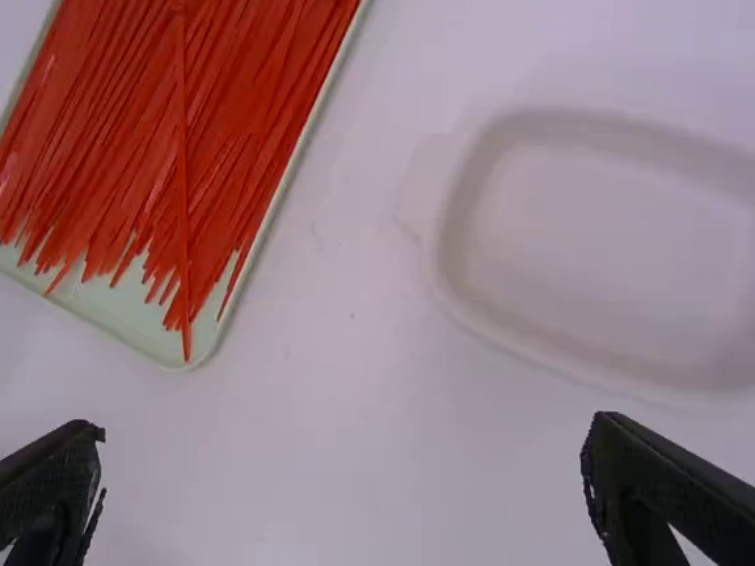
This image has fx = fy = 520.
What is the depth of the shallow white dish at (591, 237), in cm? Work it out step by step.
True span ~ 15.0 cm
Opposite edges: (580, 109), (580, 380)
Span in the image = 380 - 109 = 271 px
Distance from the camera = focal length * true span / span in the image = 520 * 15.0 / 271 = 28.8 cm
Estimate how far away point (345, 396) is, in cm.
33.2
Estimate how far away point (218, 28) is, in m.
0.381
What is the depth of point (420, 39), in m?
0.353
